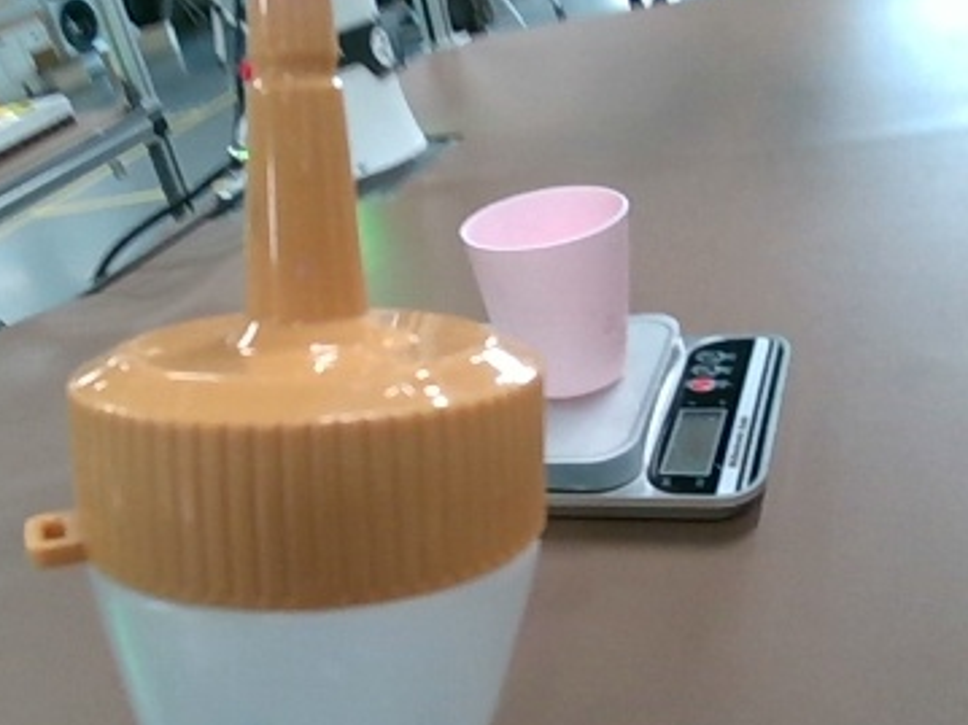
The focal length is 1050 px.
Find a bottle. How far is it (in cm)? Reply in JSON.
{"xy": [308, 518], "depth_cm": 9.6}
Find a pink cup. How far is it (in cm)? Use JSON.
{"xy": [548, 249], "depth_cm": 44.7}
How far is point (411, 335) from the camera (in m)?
0.11
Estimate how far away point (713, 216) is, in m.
0.76
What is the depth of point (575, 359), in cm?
48.4
